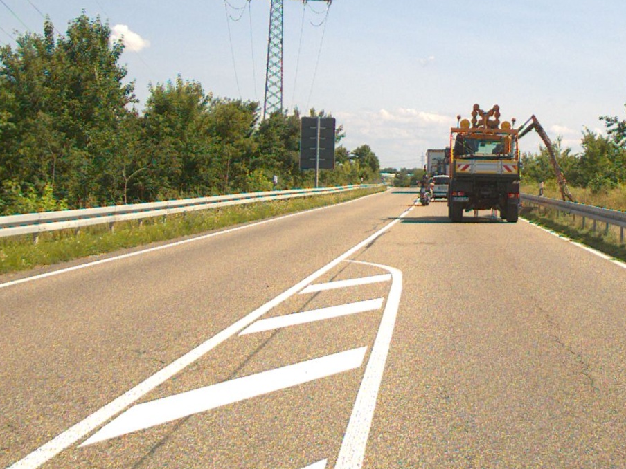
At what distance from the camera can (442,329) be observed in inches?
434

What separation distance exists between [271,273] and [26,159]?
33.7 metres

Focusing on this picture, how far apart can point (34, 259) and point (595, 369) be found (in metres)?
10.9

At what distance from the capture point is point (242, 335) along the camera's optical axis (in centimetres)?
1063

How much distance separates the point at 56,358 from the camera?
30.8ft

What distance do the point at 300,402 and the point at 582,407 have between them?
6.11ft

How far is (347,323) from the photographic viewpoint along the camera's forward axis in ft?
37.7

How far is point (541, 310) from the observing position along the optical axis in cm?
1247

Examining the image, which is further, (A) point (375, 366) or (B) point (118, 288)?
(B) point (118, 288)

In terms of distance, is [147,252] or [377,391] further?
[147,252]

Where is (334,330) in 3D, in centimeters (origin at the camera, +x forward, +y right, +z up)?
(1091, 22, -88)

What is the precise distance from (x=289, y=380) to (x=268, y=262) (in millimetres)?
10822

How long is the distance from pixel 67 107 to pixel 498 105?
16988 mm

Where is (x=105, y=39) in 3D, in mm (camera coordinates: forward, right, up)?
(44290, -8114, 7310)

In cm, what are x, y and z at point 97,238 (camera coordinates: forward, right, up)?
(2122, -400, -6)

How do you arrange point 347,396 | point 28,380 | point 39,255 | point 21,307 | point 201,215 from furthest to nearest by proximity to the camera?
point 201,215 → point 39,255 → point 21,307 → point 28,380 → point 347,396

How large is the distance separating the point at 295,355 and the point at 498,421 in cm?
279

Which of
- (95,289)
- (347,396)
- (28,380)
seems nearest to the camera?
(347,396)

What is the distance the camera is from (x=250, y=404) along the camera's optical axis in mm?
7509

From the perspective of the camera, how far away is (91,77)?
4278 cm

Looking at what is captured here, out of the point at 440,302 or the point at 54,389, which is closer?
the point at 54,389

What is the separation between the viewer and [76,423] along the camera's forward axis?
6916 mm

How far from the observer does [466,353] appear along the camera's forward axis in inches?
380
